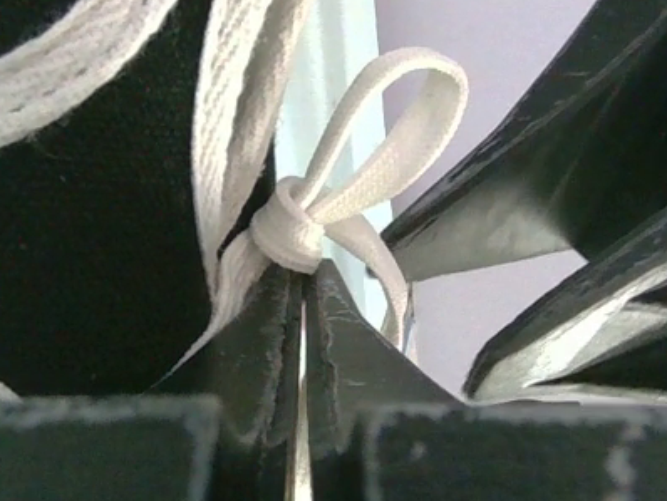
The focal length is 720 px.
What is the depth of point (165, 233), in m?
0.083
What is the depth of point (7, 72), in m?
0.071
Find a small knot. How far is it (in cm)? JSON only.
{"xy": [287, 233], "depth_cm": 12.1}
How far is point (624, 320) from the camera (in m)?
0.147
